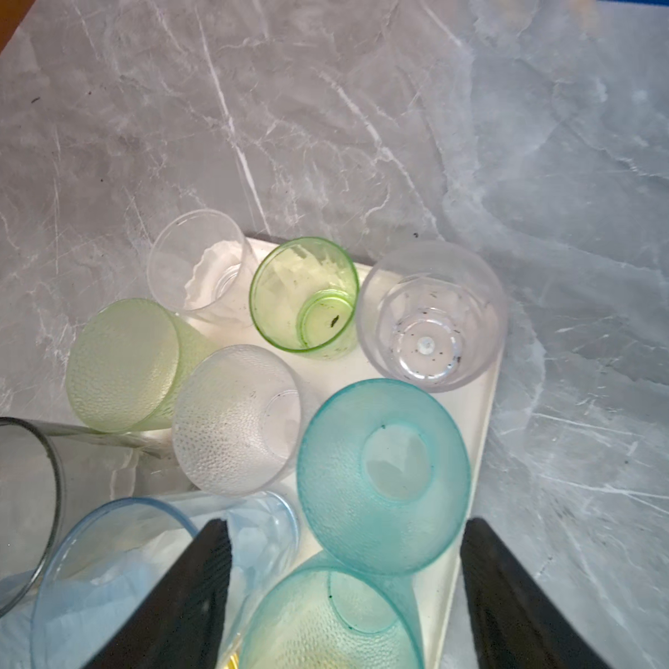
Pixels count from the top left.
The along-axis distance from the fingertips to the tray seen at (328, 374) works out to 0.192 m.
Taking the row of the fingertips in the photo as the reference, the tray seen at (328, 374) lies above it.
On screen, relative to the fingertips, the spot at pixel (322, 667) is lower.
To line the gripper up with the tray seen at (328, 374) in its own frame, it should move 0.015 m to the left and 0.084 m down.
